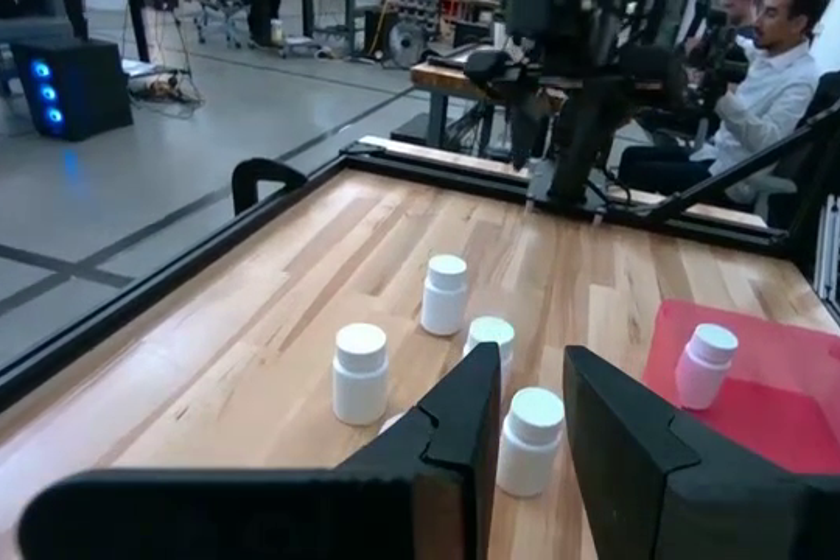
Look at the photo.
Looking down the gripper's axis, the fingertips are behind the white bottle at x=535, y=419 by 6.9 inches.
